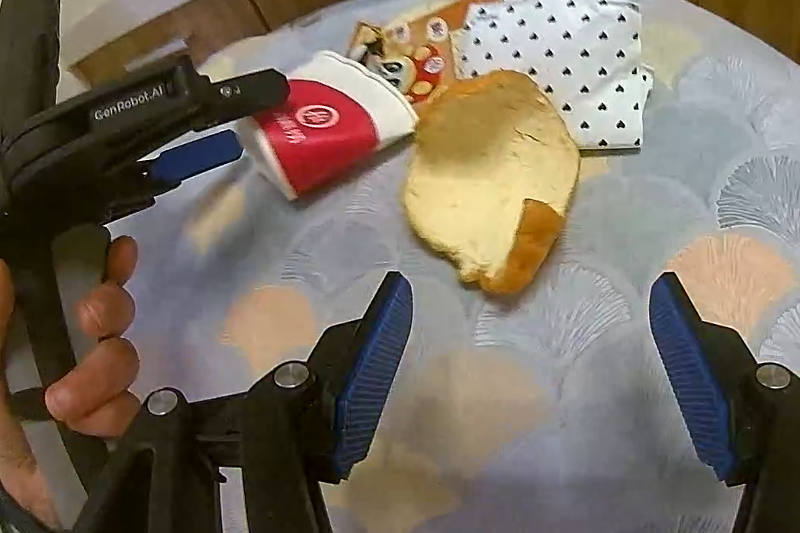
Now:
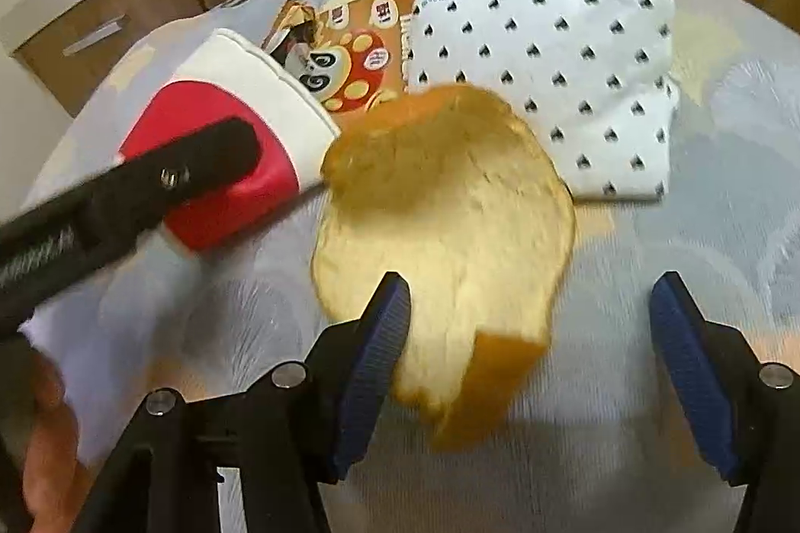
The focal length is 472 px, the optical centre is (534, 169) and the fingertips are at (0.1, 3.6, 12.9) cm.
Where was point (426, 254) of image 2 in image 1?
[480, 187]
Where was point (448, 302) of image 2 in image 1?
[496, 215]
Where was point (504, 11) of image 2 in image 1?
[528, 27]
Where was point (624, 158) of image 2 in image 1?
[612, 123]
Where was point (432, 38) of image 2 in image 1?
[479, 47]
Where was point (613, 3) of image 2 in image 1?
[600, 20]
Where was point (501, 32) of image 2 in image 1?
[527, 41]
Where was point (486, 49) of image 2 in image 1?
[517, 53]
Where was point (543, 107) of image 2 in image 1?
[557, 90]
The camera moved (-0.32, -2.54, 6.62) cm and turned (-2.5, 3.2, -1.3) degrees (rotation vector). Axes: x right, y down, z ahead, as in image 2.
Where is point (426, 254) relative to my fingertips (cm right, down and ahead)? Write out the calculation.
Match in image 1: (480, 187)
Lens distortion: small
With the camera's turn undone = (480, 187) rotated by (2.5, -3.2, 1.3) degrees = (453, 165)
Shift in y = 165 - 254 = -89 px
Pixels from centre = 165 - 169 = -4 px
Depth = (focal length × move down - pixels from centre × move ahead) / shift = (472 × (-2.54) - (-4) × 6.62) / (-89) = (-1198.88 - (-26.48)) / (-89) = -1172.4 / (-89) = 13.2 cm
Right of the camera = (x - centre x) × depth / focal length = (426 - 534) × 13.2 / 472 = -3.0 cm
Down from the camera = (y - centre y) × depth / focal length = (254 - 169) × 13.2 / 472 = 2.4 cm
From the fingertips = (right, down, depth) - fingertips = (-3.0, 2.4, 13.2) - (0.1, 3.6, 12.9) = (-3.1, -1.2, 0.3) cm
Is that point where the fingertips would close? maybe
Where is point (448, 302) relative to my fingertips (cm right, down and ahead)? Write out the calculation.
Match in image 1: (496, 215)
Lens distortion: small
With the camera's turn undone = (496, 215) rotated by (2.5, -3.2, 1.3) degrees = (469, 193)
Shift in y = 193 - 302 = -109 px
Pixels from centre = 193 - 169 = 24 px
Depth = (focal length × move down - pixels from centre × move ahead) / shift = (472 × (-2.54) - 24 × 6.62) / (-109) = (-1198.88 - 158.88) / (-109) = -1357.76 / (-109) = 12.5 cm
Right of the camera ≈ -2.4 cm
Down from the camera ≈ 3.7 cm
From the fingertips = (right, down, depth) - fingertips = (-2.4, 3.7, 12.5) - (0.1, 3.6, 12.9) = (-2.5, 0.1, -0.4) cm
Is that point where the fingertips would close? maybe
